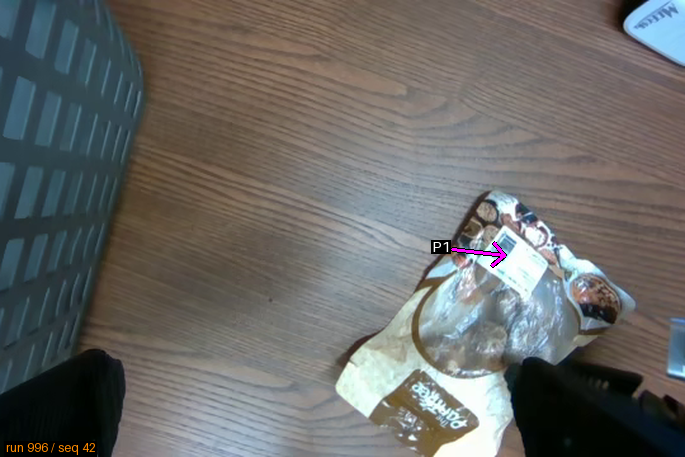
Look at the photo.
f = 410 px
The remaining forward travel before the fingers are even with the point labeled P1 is 0.233 m.
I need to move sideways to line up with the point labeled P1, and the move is 0.161 m right.
